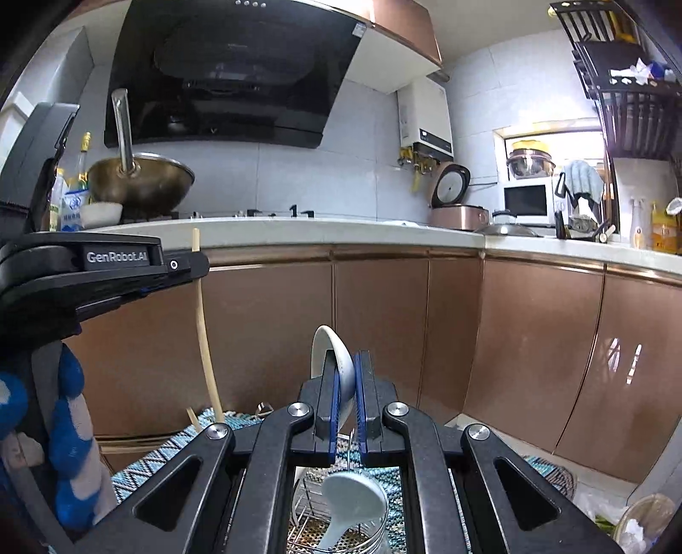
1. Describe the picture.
A black gripper holds a white utensil above a wire basket in a kitchen with shiny brown cabinets, a pale counter and a black range hood.
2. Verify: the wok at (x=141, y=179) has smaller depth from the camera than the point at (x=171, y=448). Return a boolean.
False
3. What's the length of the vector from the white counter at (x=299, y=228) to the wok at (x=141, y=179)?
38.7cm.
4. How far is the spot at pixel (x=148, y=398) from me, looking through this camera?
33.6cm.
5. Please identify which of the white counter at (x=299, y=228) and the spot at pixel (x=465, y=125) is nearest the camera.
The white counter at (x=299, y=228).
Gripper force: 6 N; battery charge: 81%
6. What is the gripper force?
The gripper force is 6 N.
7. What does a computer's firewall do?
Filters network traffic
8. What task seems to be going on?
The gripper seems to be moving a white utensil into or out of a wire basket.
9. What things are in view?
Wok, range hood, cabinets, microwave, wire basket, white utensils, gripper
